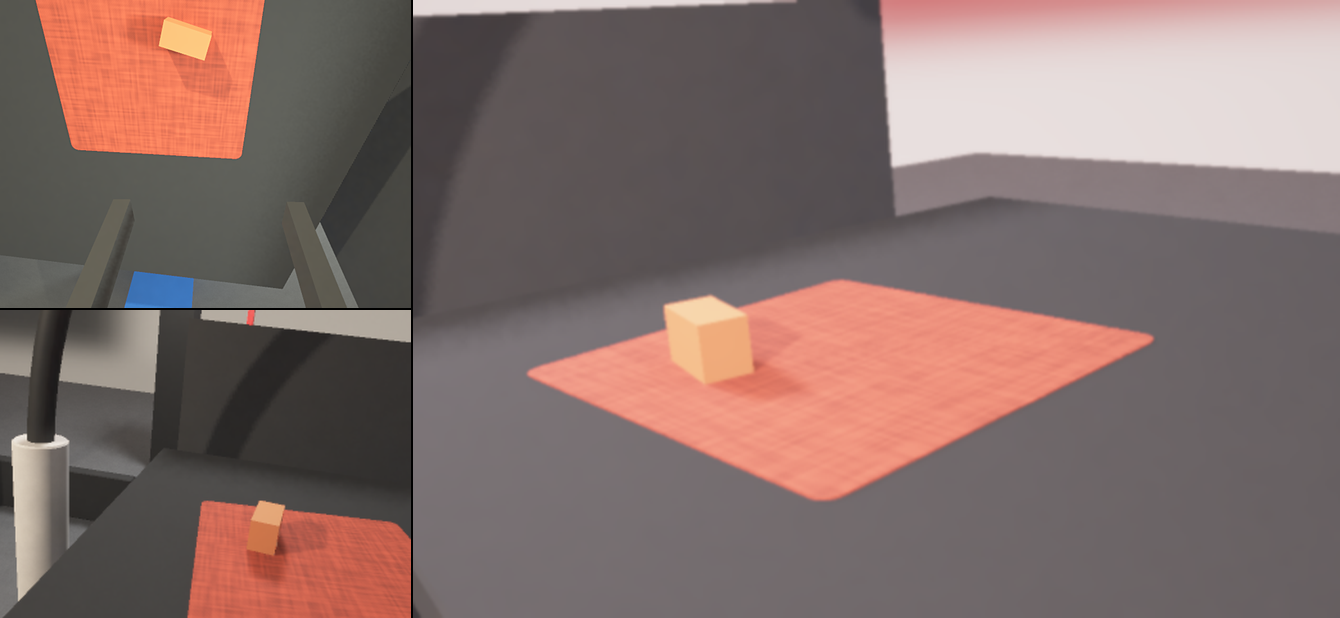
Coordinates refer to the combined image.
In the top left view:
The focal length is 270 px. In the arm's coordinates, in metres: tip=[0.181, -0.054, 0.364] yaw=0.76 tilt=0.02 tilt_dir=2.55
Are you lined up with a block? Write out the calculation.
Block: at (185, 38)
Where the gripper would land: (211, 65)
Error right in the picture: about -0.032 m
Error up in the picture: about 0.042 m
Picture right, in the arm's axes = (cos(yaw), sin(yaw)) = (cos(0.76), sin(0.76)) = (0.725, 0.689)
Picture up, in the arm's axes = (-sin(yaw), cos(yaw)) = (-0.689, 0.725)
Move = error right * picture right + error up * picture up = -0.032 * (0.725, 0.689) + 0.042 * (-0.689, 0.725) = (-0.052, 0.008) m
Goal = tip + move = (0.181, -0.054) + (-0.052, 0.008) = (0.129, -0.046) m
Distance to move = sqrt((-0.052)^2 + 0.008^2) = 0.053 m
Lined up (within 0.02 m)? 0.053 >= 0.02, so no
